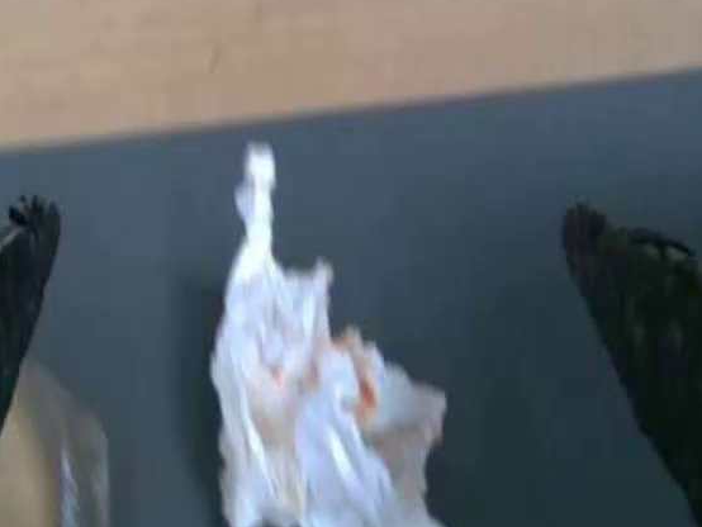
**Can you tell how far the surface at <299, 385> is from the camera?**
14.3 cm

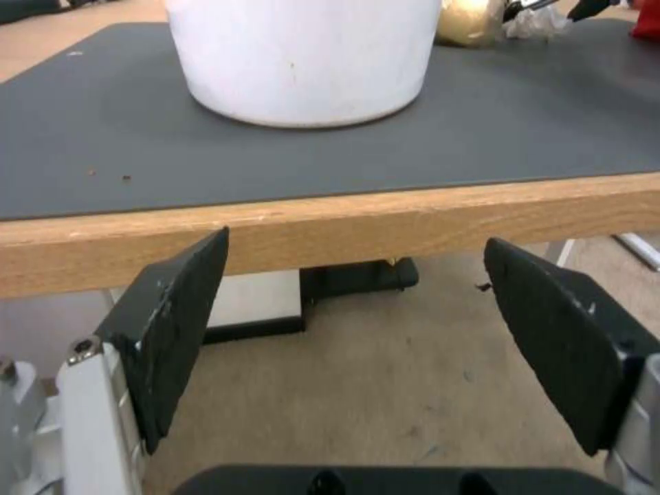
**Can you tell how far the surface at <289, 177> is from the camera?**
17.3 cm

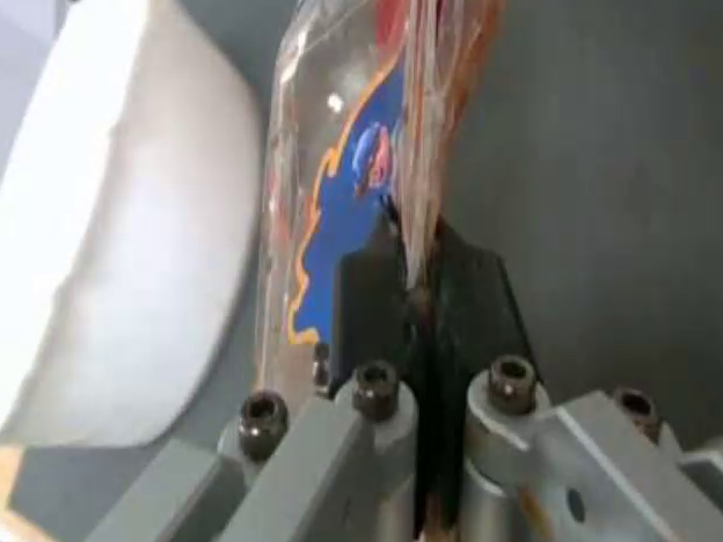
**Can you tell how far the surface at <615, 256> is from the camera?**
16.6 cm

